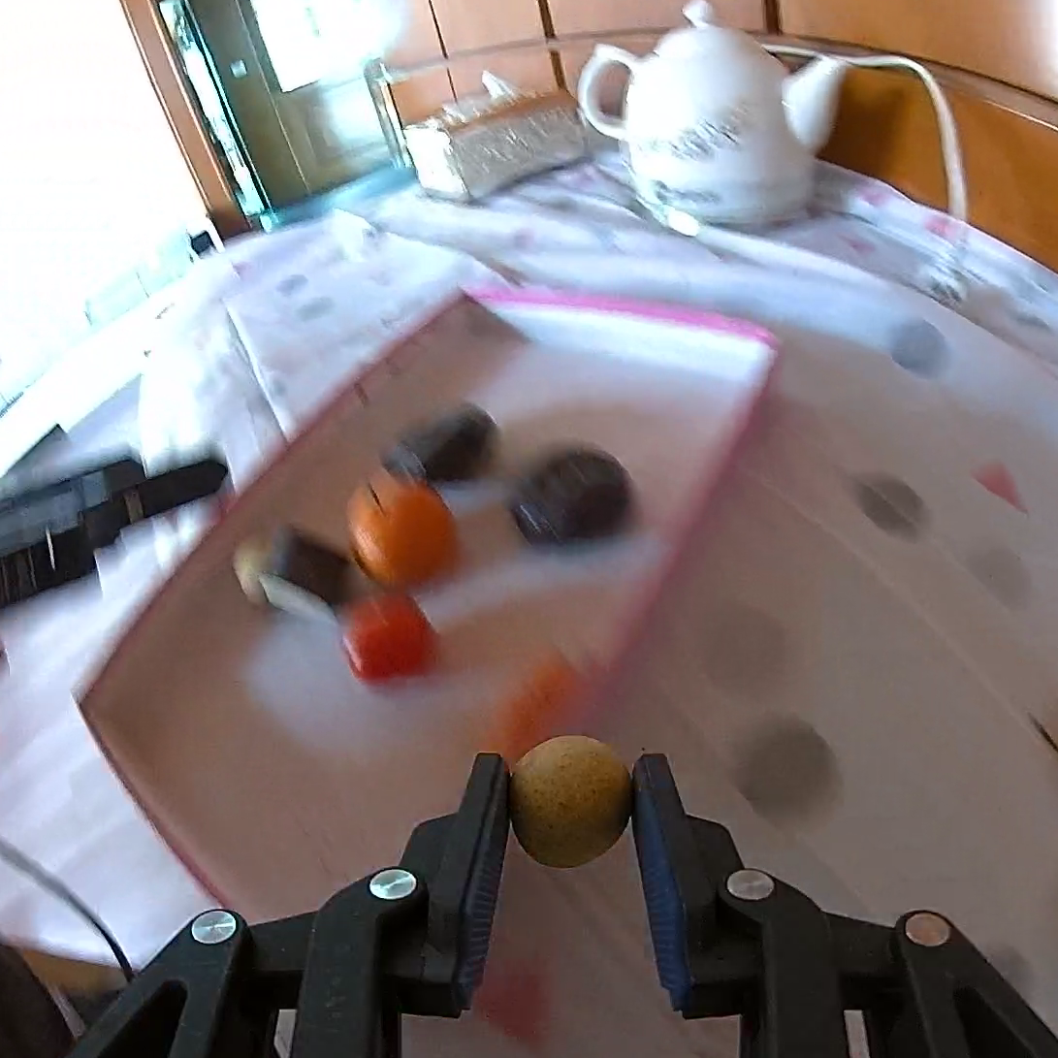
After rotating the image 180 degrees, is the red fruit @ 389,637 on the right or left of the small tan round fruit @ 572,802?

right

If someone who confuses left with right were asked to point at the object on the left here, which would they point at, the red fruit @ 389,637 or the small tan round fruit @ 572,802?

the small tan round fruit

